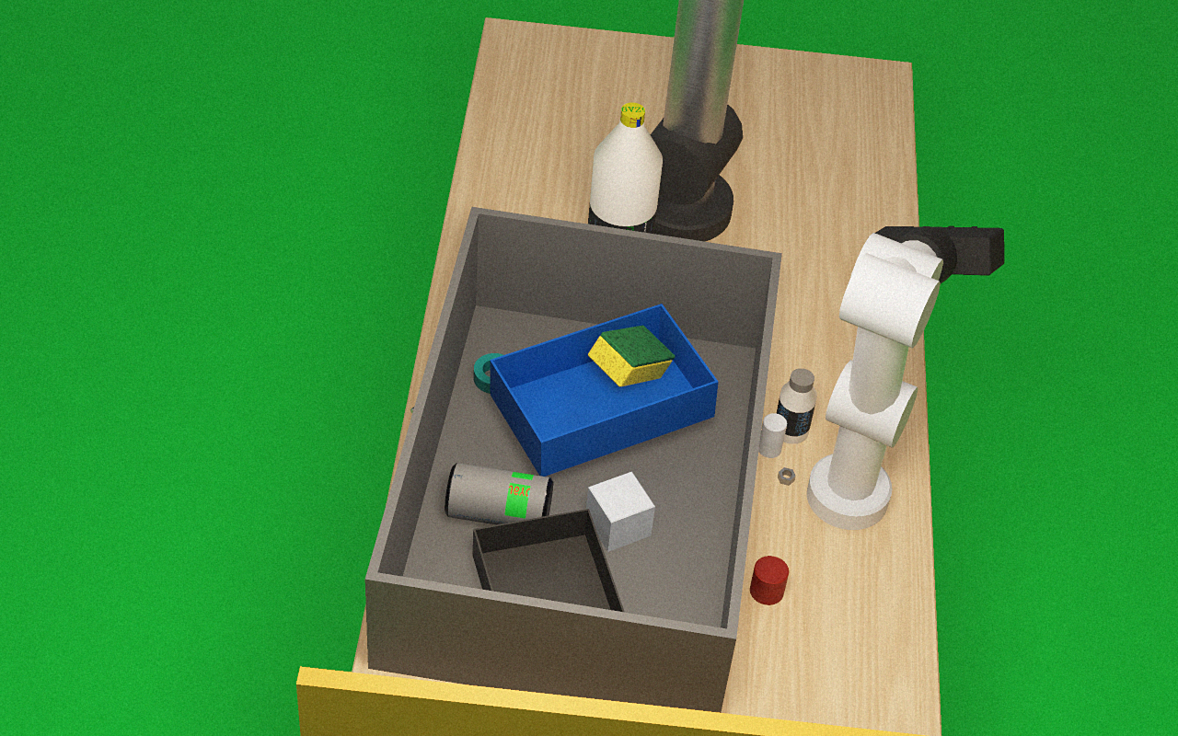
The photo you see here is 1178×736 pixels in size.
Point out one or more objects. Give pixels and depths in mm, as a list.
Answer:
- nut (786,473): 2412 mm
- bottle (798,405): 2398 mm

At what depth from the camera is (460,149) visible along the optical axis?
2.794m

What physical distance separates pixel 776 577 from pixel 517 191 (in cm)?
76.7

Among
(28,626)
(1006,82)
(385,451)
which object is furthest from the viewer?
(1006,82)

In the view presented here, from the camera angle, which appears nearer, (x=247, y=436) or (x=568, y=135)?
(x=568, y=135)

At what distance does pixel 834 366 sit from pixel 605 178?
1.319 feet

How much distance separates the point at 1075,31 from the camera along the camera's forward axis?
4.362m

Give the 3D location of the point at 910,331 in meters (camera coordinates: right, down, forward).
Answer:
(0.340, -0.038, 2.039)

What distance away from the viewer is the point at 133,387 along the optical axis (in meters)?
3.456

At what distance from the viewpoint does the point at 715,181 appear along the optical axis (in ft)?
8.955

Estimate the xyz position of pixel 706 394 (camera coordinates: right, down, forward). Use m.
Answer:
(0.144, 0.032, 2.363)

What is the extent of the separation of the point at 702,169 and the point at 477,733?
3.227ft

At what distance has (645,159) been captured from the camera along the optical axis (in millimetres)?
2419

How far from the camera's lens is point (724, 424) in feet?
8.077

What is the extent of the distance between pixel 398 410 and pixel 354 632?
1.590 feet

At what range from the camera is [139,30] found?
4.147 metres

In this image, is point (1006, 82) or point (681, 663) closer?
point (681, 663)

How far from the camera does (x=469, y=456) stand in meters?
2.398
